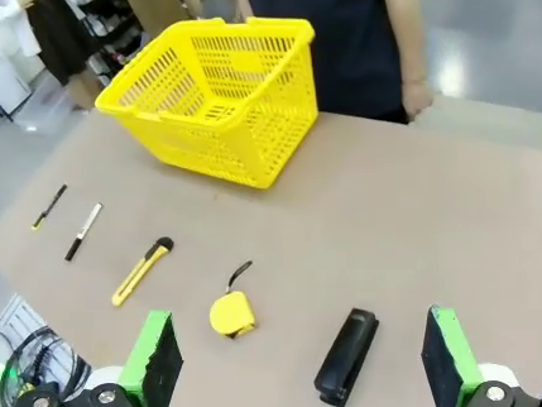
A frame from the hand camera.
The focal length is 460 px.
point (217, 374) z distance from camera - 58.7 cm
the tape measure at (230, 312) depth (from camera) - 61.6 cm
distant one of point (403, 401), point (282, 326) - point (282, 326)
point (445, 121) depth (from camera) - 199.8 cm
